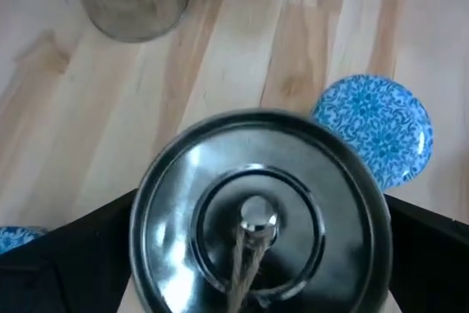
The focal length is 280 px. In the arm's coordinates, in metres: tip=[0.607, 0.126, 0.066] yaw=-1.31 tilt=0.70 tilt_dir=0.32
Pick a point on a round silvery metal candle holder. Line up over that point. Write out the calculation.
Round silvery metal candle holder: pixel (257, 216)
Spot straight below the gripper: (258, 203)
Offset right in the picture ≈ -0.002 m
Offset up in the picture ≈ -0.010 m
Picture right, in the arm's axes = (cos(yaw), sin(yaw)) = (cos(-1.31), sin(-1.31)) = (0.258, -0.966)
Picture up, in the arm's axes = (-sin(yaw), cos(yaw)) = (0.966, 0.258)
Move = offset right × picture right + offset up × picture up = -0.002 × (0.258, -0.966) + (-0.010) × (0.966, 0.258) = (-0.010, -0.001) m
Target = tip + move = (0.607, 0.126) + (-0.010, -0.001) = (0.597, 0.125) m
Distance to move = √((-0.010)² + (-0.001)²) = 0.010 m
Lined up before moving (within 0.02 m)? 0.010 < 0.02, so yes
